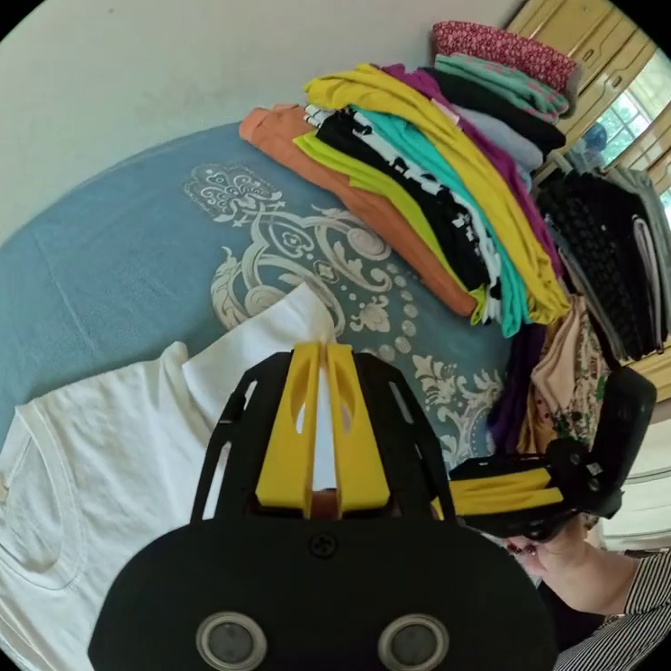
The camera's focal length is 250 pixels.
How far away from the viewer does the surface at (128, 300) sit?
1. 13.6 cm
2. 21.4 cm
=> 2.
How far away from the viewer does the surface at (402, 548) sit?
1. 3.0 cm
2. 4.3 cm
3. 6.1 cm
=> 2.
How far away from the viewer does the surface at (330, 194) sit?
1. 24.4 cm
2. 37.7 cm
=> 2.
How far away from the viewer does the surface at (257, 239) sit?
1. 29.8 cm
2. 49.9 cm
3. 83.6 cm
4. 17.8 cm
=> 1.
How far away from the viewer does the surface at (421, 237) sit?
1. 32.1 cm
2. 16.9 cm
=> 1.
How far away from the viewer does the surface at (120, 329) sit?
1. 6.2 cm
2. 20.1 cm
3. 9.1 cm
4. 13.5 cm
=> 2.
